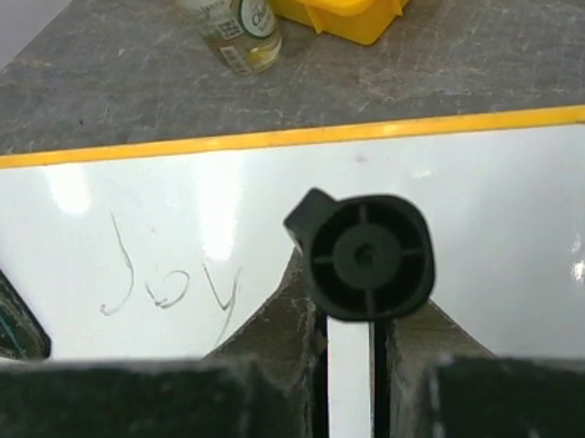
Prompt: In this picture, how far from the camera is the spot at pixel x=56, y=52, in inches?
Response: 26.3

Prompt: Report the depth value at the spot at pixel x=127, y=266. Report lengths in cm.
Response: 25.4

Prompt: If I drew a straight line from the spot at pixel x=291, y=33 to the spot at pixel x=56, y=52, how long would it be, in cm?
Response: 29.7

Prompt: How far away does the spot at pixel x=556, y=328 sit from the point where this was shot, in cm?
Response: 18.7

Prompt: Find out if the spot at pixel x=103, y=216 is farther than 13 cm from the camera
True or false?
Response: true

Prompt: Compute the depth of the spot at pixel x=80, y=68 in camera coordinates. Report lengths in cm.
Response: 63.5

